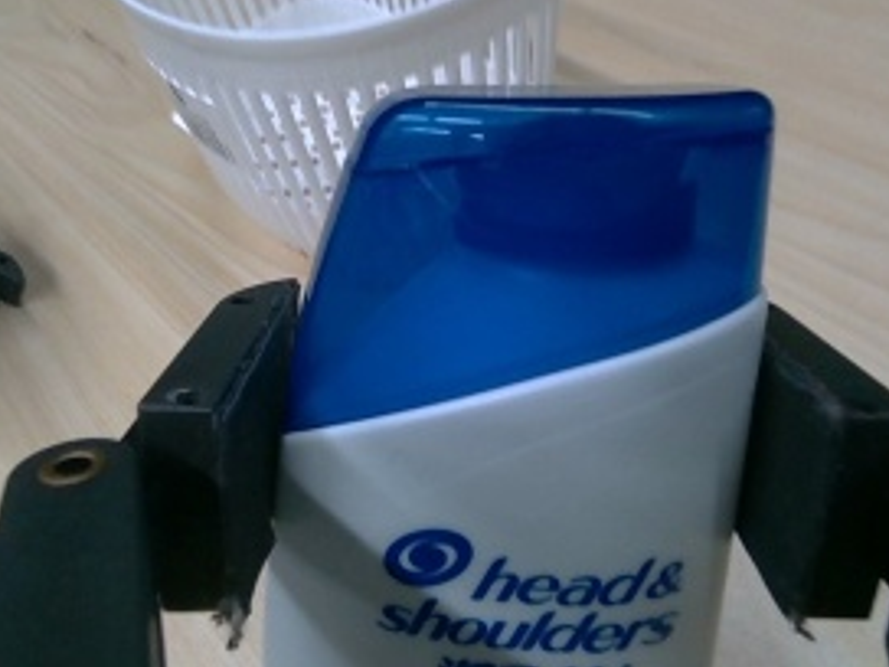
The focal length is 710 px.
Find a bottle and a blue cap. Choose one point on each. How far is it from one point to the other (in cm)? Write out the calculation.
Bottle: pixel (534, 308), depth ≈ 7.3 cm
Blue cap: pixel (544, 237), depth ≈ 7.3 cm
Offset in the image plane ≈ 0.7 cm
Depth offset = 7.3 - 7.3 = 0.0 cm
Straight-line distance = sqrt(offset in the image plane^2 + depth offset^2) = sqrt(0.7^2 + 0.0^2) = 0.7 cm
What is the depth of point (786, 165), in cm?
26.2
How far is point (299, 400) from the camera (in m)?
0.080
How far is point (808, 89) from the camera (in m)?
0.284
